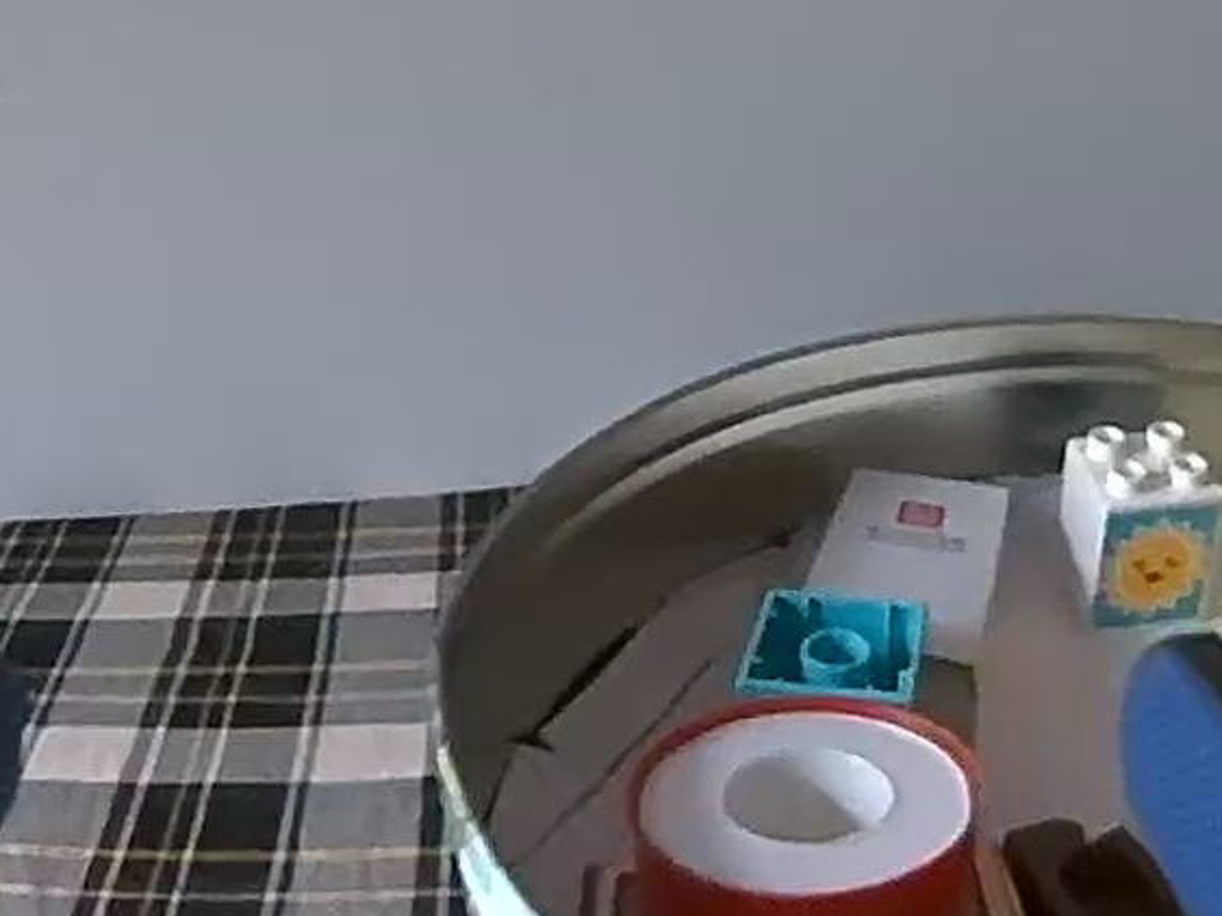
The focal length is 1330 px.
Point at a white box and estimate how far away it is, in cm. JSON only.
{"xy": [923, 541], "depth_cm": 28.4}
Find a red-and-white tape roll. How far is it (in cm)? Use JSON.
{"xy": [802, 845], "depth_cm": 17.5}
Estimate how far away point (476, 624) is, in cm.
22.6
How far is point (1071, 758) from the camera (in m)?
0.24
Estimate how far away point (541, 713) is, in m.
0.26
